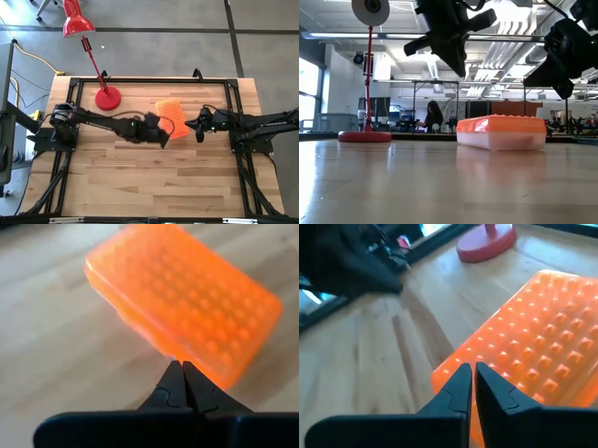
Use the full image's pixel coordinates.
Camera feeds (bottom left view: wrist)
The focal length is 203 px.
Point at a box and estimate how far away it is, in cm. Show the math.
Pixel: (183, 302)
Edges: (104, 243), (256, 351)
Size in pixels = √((256 − 104)² + (351 − 243)²) = 186 px
Real size ≈ 20.5 cm
Depth = focal length × real size / size in pixels = 203 × 20.5 / 186 = 22.4 cm
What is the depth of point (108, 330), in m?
0.259
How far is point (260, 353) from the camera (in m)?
0.271
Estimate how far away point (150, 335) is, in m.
0.213
